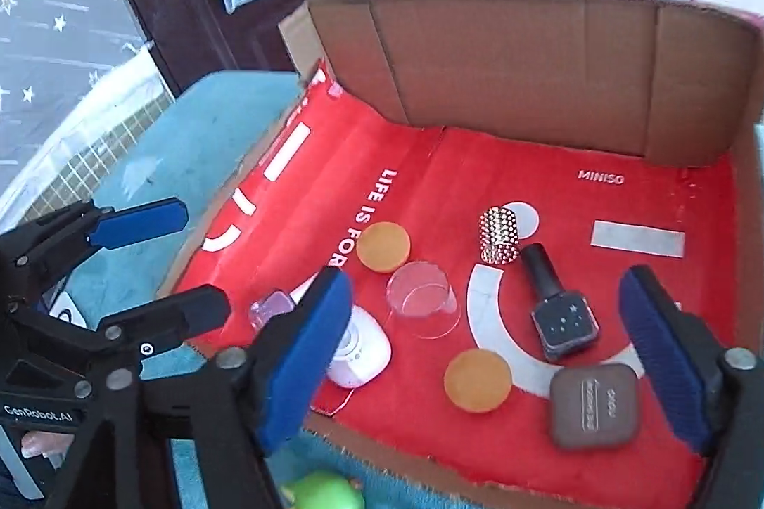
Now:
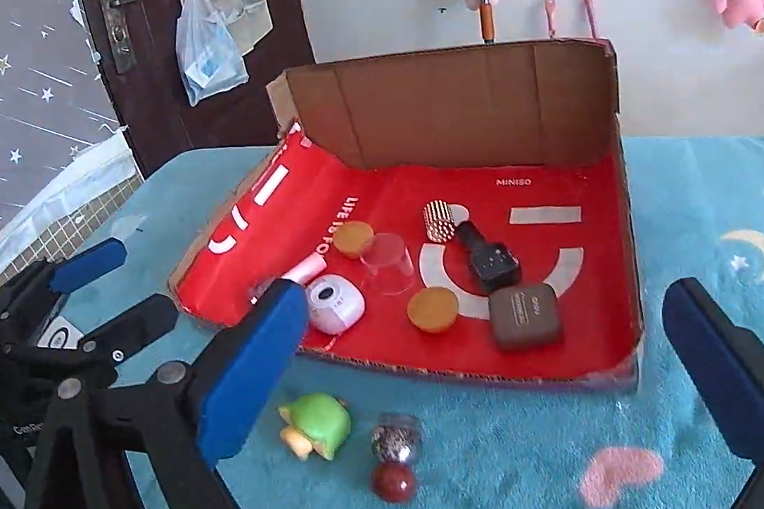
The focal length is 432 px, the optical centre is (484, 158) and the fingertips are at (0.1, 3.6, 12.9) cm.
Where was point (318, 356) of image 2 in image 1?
[326, 422]
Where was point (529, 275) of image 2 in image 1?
[607, 343]
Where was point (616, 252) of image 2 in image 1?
[724, 317]
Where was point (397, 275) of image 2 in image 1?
[435, 312]
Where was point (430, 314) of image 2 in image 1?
[472, 388]
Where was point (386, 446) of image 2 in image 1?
out of view
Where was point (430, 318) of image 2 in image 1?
[472, 393]
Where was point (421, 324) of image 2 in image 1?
[459, 399]
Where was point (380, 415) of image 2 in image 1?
out of view
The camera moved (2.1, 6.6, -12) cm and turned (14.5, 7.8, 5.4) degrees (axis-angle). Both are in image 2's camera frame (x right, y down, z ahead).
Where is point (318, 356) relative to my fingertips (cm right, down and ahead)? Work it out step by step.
In image 1: (326, 422)
Lens distortion: too large to triangulate
Estimated depth ≈ 25.0 cm
Right of the camera ≈ -11.0 cm
Down from the camera ≈ 13.1 cm
Offset = (right, down, depth) - fingertips = (-11.0, 13.1, 25.0) - (0.1, 3.6, 12.9) = (-11.1, 9.5, 12.1) cm
Would closing now pinch that exact spot? no
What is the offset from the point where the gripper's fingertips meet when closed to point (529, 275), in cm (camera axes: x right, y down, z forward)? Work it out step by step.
In image 1: (607, 343)
Lens distortion: large, but it has little effect on this depth
Without the rotation = (607, 343) rotated by (-14.5, -7.8, -5.4) degrees = (583, 470)
Shift in y = 470 - 275 = 195 px
Pixels from centre = 470 - 158 = 312 px
Depth = (focal length × move down - pixels from centre × move ahead) / shift = (432 × 6.6 - 312 × (-12)) / 195 = (2851.2 - (-3744)) / 195 = 6595.2 / 195 = 33.8 cm
Right of the camera ≈ 3.6 cm
Down from the camera ≈ 9.5 cm
Offset = (right, down, depth) - fingertips = (3.6, 9.5, 33.8) - (0.1, 3.6, 12.9) = (3.5, 5.9, 20.9) cm
Would closing now pinch that exact spot? no
